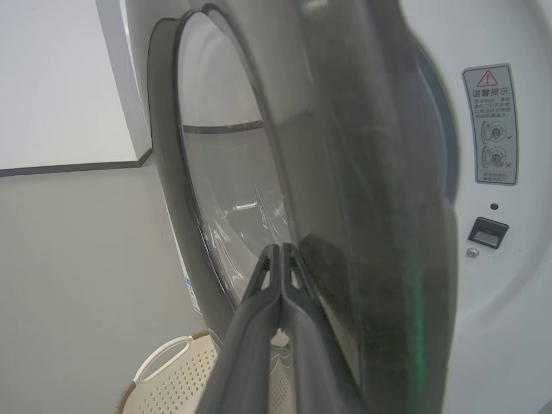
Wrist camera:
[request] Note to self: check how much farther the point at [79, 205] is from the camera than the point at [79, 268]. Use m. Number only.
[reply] 0.315
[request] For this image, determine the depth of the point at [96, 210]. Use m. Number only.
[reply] 1.116
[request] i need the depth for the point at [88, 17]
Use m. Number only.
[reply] 1.187
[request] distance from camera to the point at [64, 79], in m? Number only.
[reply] 1.240
